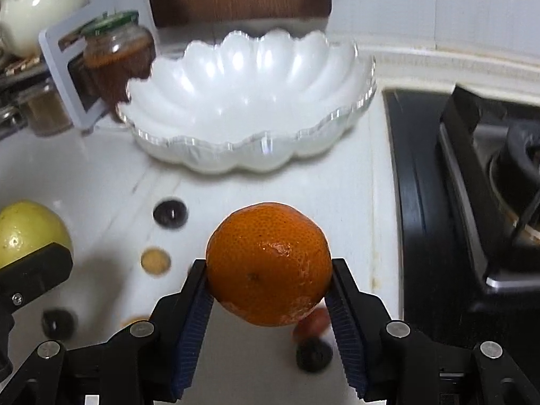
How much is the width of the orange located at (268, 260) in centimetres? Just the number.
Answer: 4.2
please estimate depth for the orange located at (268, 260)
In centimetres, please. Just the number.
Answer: 9.7
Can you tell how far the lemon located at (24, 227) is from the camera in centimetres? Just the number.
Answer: 11.7
